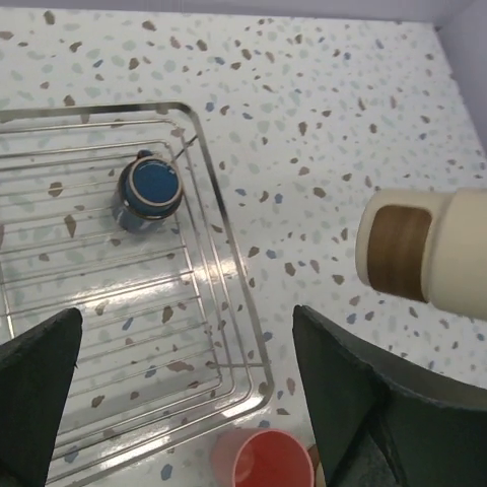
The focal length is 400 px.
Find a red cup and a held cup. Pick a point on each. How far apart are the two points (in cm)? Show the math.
Red cup: at (272, 459), depth: about 39.9 cm
Held cup: at (446, 254), depth: about 20.8 cm
Gap across the image: about 22.1 cm
Depth gap = 39.9 - 20.8 = 19.1 cm
Distance = sqrt(gap across the image^2 + depth gap^2) = sqrt(22.1^2 + 19.1^2) = 29.2 cm
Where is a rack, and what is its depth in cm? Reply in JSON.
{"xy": [224, 244], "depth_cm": 50.1}
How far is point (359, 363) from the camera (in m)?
0.088
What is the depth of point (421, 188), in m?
0.652
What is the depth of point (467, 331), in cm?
61.2
